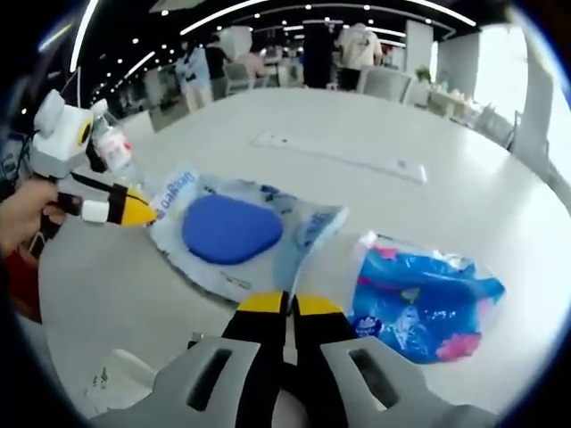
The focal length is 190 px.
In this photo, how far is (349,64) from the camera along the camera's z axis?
5.634ft

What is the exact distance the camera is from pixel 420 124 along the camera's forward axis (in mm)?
406

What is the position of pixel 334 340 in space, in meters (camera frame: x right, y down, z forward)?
(0.018, 0.052, 0.061)

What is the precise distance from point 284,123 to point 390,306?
0.385m

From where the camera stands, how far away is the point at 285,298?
0.329ft

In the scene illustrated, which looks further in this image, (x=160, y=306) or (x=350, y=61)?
(x=350, y=61)

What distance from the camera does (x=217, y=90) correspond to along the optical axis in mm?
2258

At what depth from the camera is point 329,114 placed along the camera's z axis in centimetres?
42.1

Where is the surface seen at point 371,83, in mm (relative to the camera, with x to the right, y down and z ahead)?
(558, -864, 984)

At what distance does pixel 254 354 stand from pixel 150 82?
5363 mm

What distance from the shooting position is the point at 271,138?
12.82 inches

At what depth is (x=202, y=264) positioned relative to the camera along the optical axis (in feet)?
0.471

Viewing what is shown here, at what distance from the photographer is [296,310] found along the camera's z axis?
0.090m

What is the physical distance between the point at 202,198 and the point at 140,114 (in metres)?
1.902

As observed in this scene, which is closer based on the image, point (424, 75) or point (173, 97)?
point (424, 75)

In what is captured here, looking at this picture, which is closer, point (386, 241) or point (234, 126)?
point (386, 241)

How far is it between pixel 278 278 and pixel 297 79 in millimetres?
4155

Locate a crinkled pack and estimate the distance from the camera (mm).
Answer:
(425, 299), 93 mm
